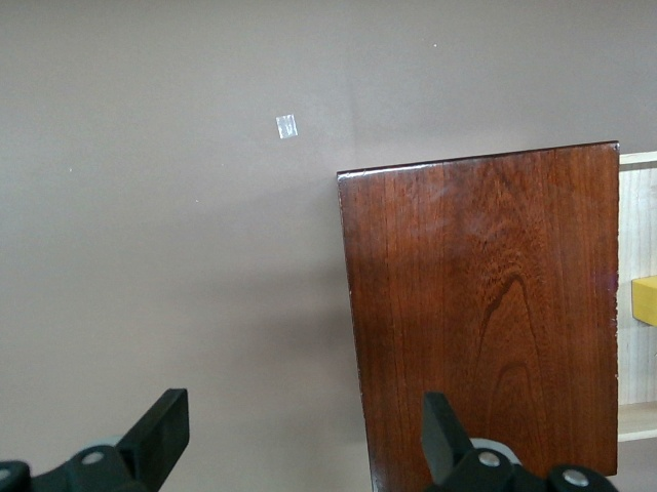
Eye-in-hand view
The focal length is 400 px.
**In the gripper's own coordinates, how far up or down is the white bar at (640,158) from its approach axis? Tell me briefly.**
Just 13.3 centimetres up.

**How far must I translate sideways so my jaws align with the white bar at (640,158)? Tell me briefly.**
31.7 centimetres right to line up with the white bar at (640,158).

